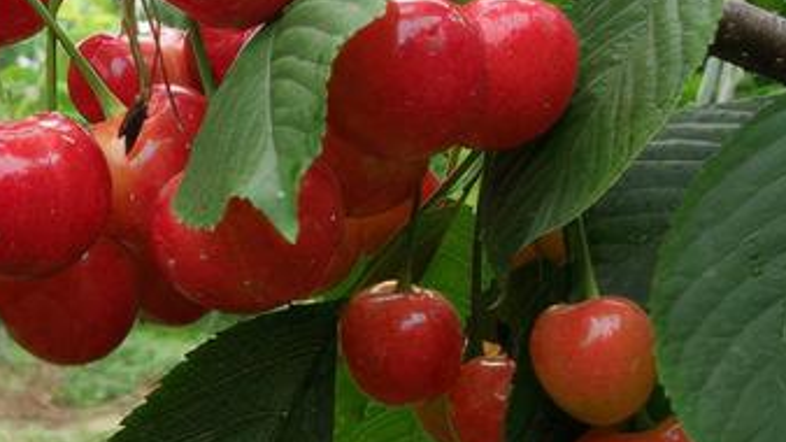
In this image, the depth of the red cherry at (249, 250) is roughly 279 mm.
The camera depth at the dark red cherry at (17, 194) is 279 mm.
In camera coordinates, pixel (487, 387) has a depth of 325 mm.
